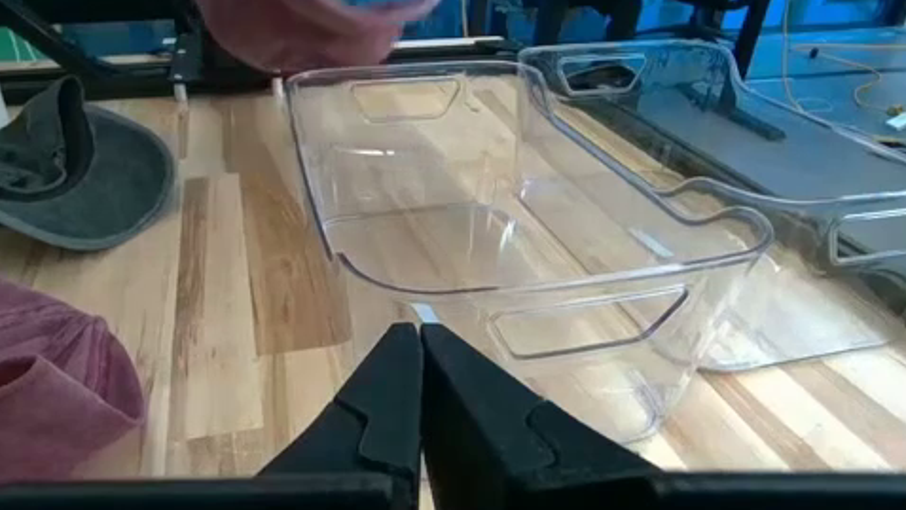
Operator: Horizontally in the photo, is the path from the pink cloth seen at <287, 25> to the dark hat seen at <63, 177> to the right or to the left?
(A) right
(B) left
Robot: B
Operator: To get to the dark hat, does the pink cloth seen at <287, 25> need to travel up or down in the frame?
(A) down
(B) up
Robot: A
